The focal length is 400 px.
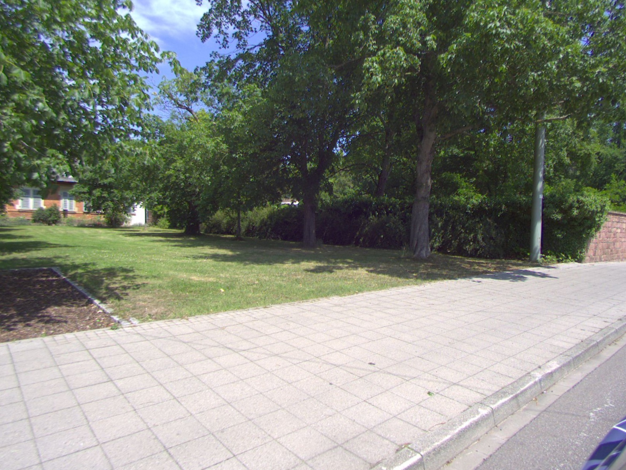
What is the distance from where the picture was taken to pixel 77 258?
10722 millimetres

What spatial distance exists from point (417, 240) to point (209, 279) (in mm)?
7936

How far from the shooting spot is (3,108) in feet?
15.0

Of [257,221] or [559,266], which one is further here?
[257,221]

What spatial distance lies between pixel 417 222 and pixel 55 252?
11.6 metres

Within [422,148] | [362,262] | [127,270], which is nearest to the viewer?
[127,270]

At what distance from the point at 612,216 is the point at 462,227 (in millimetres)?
6038

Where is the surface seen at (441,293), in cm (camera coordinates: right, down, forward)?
(243, 106, 761)

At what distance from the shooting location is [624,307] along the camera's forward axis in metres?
7.13

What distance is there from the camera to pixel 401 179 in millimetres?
38036

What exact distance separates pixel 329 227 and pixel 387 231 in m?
3.89

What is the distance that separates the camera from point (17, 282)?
7449 millimetres

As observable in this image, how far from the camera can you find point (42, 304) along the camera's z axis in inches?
230

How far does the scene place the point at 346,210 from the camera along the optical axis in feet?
71.8

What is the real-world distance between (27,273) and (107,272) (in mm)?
1988

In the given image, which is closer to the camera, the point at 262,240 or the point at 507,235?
the point at 507,235

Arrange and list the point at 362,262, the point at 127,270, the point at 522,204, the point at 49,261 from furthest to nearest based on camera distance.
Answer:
the point at 522,204 → the point at 362,262 → the point at 49,261 → the point at 127,270

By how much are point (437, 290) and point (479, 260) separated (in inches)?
268

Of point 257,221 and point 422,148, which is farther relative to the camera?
point 257,221

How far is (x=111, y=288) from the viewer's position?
22.3 feet

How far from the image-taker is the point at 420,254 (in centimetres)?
1338

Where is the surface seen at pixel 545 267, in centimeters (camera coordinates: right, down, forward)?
(707, 94, 1225)

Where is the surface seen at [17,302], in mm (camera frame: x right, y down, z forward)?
(-4384, 971, 5846)
